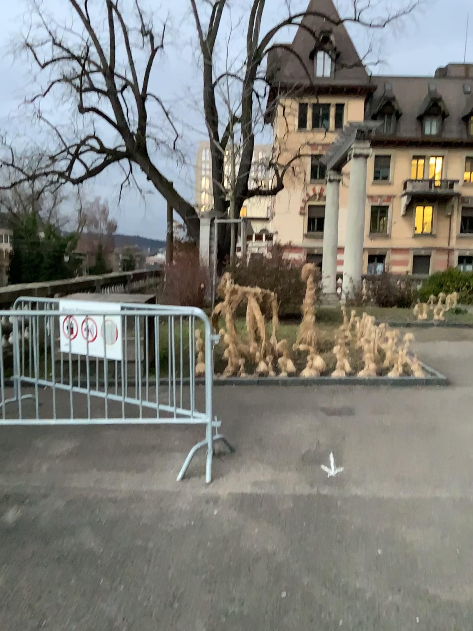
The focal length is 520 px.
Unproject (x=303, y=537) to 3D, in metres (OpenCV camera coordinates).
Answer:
(0.35, 1.20, 2.74)

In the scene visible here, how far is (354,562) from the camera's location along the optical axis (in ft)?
8.27

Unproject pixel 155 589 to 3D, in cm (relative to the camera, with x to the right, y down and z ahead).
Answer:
(-36, 125, 234)

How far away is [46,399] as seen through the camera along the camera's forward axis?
4.40 m

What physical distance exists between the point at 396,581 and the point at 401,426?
89.6 inches

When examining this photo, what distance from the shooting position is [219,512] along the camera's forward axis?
3.04m

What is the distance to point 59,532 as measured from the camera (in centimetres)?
286

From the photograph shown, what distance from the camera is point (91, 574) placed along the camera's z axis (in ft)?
8.10

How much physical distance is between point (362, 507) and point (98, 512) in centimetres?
154

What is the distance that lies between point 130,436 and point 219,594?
2190 millimetres

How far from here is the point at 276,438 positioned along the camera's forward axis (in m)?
4.28

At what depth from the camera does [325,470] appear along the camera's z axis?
11.8 feet

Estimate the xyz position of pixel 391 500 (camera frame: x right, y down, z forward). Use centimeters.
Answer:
(94, 115, 315)

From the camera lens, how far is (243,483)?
344 centimetres

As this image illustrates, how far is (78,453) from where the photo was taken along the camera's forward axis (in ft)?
13.0
